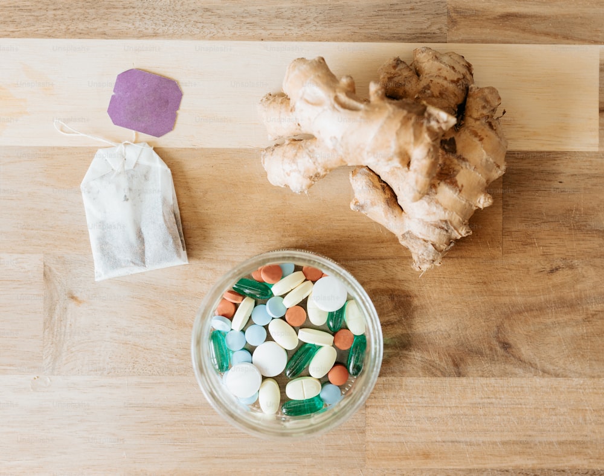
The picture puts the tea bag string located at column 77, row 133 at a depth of 362 mm.
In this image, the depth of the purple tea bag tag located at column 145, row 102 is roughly 361 mm.
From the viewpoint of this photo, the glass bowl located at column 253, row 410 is 362 mm away.
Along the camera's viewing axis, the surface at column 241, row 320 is 359 mm out.
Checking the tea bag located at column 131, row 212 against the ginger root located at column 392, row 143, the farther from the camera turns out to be the tea bag.
